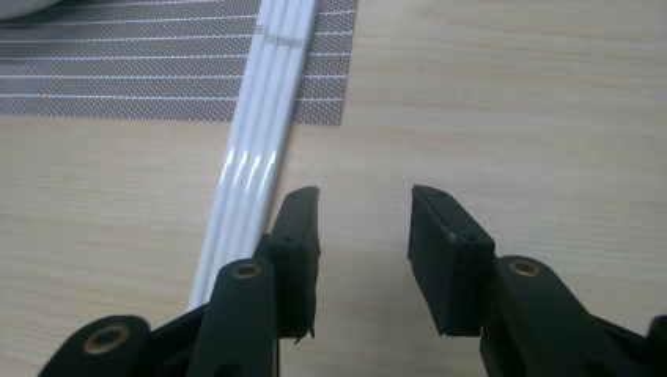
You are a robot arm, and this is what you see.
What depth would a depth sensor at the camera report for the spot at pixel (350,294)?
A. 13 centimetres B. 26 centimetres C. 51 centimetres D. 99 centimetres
A.
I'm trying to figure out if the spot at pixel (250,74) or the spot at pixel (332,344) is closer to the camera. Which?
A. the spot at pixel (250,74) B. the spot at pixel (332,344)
B.
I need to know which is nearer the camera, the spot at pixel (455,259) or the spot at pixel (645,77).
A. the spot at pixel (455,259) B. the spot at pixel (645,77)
A.
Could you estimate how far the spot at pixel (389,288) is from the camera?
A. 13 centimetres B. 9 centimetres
A.
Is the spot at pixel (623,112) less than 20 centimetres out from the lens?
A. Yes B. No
A.
